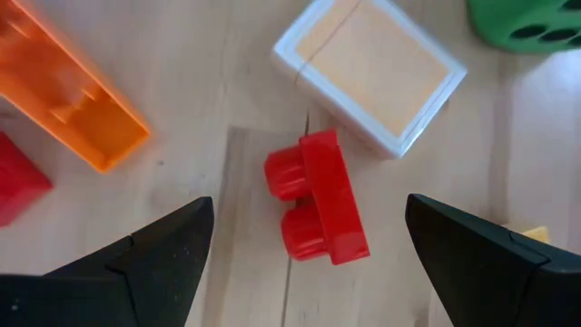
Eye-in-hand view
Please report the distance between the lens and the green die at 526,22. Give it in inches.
Close to 6.1 inches.

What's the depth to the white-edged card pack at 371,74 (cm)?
That's 15.9 centimeters.

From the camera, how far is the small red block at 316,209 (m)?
About 0.145 meters from the camera.

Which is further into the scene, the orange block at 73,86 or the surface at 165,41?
The farther one is the surface at 165,41.

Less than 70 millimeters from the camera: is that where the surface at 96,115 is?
no

